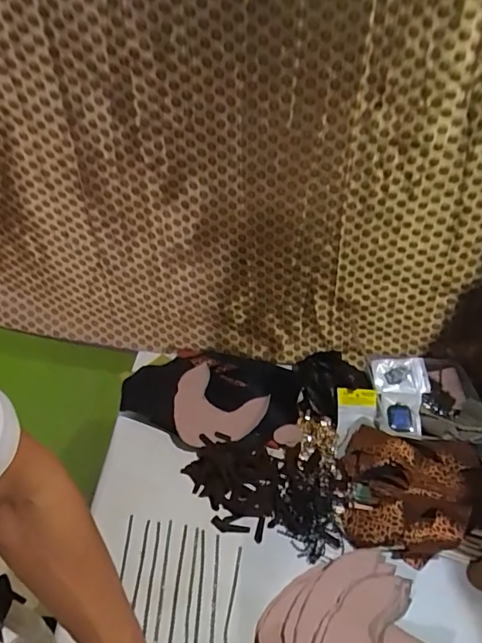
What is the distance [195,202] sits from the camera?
34.30 inches

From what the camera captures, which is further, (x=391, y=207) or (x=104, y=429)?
(x=104, y=429)

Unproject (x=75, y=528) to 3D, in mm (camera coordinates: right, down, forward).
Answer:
(-134, 168, 376)

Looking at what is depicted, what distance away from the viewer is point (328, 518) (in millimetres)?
710

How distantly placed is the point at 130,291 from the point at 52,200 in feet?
0.800

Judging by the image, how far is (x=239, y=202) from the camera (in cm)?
86.8

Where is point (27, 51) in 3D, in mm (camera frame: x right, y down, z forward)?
(-325, -411, 707)

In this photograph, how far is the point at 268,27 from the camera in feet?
2.240

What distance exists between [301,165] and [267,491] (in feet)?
1.801

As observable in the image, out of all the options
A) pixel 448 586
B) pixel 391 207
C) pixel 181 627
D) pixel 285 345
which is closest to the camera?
pixel 181 627

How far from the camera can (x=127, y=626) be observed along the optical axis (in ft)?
1.331

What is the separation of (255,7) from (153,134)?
25.2cm

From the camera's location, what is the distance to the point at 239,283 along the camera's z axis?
975 mm

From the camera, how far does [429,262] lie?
2.900 ft

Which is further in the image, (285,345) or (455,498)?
(285,345)

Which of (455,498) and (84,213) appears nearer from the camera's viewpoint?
(455,498)

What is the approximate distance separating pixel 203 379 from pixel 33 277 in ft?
1.507

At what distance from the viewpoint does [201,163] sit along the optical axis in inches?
32.67

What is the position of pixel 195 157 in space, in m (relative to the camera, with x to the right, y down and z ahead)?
(-0.080, -0.290, 0.821)

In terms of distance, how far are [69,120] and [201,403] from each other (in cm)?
53.4

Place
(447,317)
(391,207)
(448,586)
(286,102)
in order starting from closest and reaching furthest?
(448,586) → (286,102) → (391,207) → (447,317)

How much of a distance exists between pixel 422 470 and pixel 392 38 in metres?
0.633

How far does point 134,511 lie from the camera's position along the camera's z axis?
0.687 m
